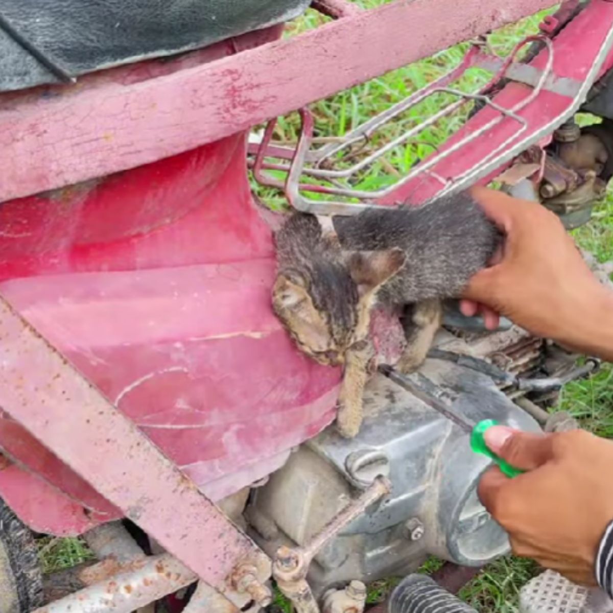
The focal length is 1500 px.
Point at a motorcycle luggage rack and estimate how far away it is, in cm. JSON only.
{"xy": [343, 177], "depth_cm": 139.2}
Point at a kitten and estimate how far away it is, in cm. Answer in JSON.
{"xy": [371, 278], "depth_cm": 136.0}
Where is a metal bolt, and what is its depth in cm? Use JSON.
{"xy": [252, 586], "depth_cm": 125.3}
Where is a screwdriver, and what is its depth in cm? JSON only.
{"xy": [453, 418], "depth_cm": 138.1}
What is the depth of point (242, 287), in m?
1.288
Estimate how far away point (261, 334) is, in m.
1.279
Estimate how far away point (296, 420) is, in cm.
131.9
